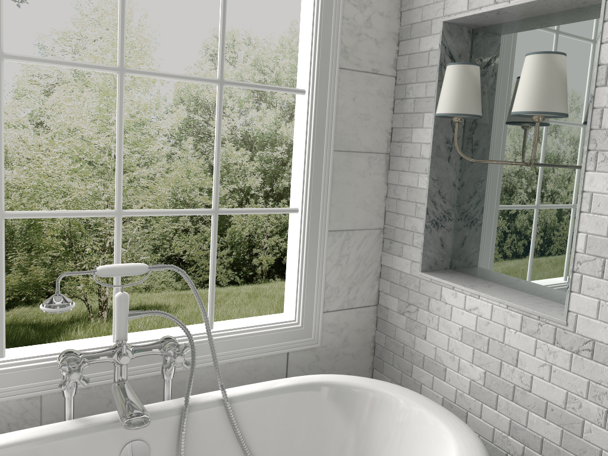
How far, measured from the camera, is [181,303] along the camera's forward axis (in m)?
7.50

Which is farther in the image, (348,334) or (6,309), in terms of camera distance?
(6,309)

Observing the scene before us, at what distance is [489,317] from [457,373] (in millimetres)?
312

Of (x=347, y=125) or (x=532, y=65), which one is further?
(x=347, y=125)

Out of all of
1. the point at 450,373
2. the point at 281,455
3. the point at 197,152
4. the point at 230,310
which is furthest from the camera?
the point at 230,310

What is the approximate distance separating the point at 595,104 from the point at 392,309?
128 centimetres

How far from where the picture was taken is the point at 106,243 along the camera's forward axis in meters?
6.86

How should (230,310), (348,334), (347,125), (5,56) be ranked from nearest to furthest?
(5,56)
(347,125)
(348,334)
(230,310)

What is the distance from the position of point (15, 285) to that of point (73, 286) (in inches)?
25.6

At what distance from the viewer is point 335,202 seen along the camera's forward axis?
2408 mm

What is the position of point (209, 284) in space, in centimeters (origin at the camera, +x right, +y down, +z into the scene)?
(-39, 32, 218)

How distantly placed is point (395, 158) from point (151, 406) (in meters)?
1.49

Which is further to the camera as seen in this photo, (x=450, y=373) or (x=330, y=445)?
(x=450, y=373)

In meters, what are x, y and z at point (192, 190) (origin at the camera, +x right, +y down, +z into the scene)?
(-1.56, -0.22, 7.35)

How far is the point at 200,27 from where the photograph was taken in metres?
7.11

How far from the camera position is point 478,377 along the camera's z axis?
82.2 inches

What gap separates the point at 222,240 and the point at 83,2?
356 centimetres

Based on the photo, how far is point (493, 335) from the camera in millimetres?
2022

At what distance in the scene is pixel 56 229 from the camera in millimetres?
6525

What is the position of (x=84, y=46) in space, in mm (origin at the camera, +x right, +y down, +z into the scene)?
(-2682, -1942, 6415)

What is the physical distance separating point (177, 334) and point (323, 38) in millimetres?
1384

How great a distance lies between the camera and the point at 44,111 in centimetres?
629

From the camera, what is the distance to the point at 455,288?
7.16 feet
